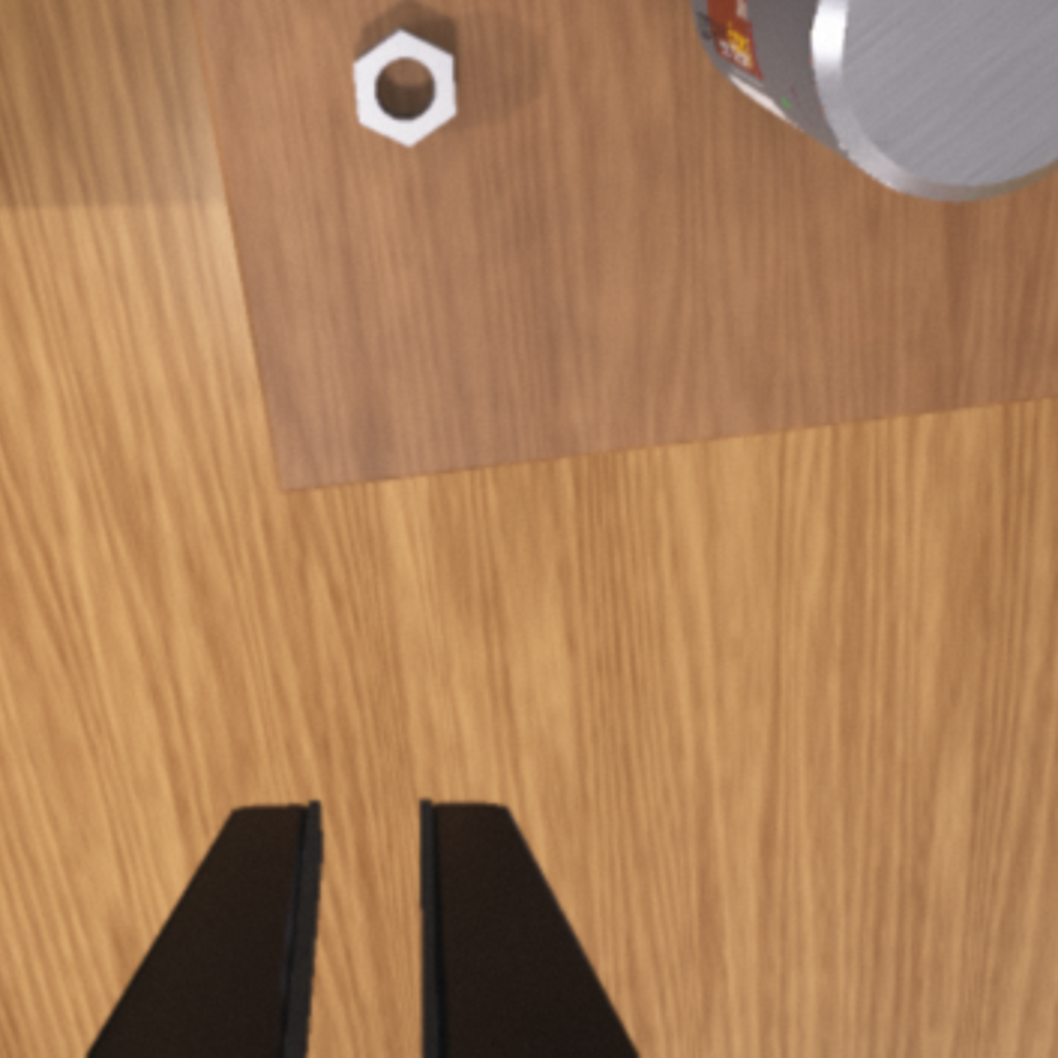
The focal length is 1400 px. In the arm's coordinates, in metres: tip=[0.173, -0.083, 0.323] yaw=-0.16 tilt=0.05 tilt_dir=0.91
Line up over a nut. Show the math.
Nut: pixel (418, 118)
Where the gripper would land: (371, 184)
Offset right in the picture ≈ 0.013 m
Offset up in the picture ≈ 0.020 m
Picture right, in the arm's axes = (cos(yaw), sin(yaw)) = (cos(-0.16), sin(-0.16)) = (0.987, -0.159)
Picture up, in the arm's axes = (-sin(yaw), cos(yaw)) = (0.159, 0.987)
Move = offset right * picture right + offset up * picture up = 0.013 * (0.987, -0.159) + 0.020 * (0.159, 0.987) = (0.016, 0.018) m
New position = tip + move = (0.173, -0.083) + (0.016, 0.018) = (0.189, -0.065) m
Distance to move = sqrt(0.016^2 + 0.018^2) = 0.024 m
Lined up already (within 0.02 m)? 0.024 >= 0.02, so no
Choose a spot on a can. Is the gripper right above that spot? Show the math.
Can: pixel (936, 70)
Where the gripper would land: (371, 184)
Offset right in the picture ≈ 0.109 m
Offset up in the picture ≈ 0.046 m
Picture right, in the arm's axes = (cos(yaw), sin(yaw)) = (cos(-0.16), sin(-0.16)) = (0.987, -0.159)
Picture up, in the arm's axes = (-sin(yaw), cos(yaw)) = (0.159, 0.987)
Move = offset right * picture right + offset up * picture up = 0.109 * (0.987, -0.159) + 0.046 * (0.159, 0.987) = (0.115, 0.028) m
New position = tip + move = (0.173, -0.083) + (0.115, 0.028) = (0.288, -0.055) m
Distance to move = sqrt(0.115^2 + 0.028^2) = 0.118 m
Lined up (within 0.02 m)? 0.118 >= 0.02, so no
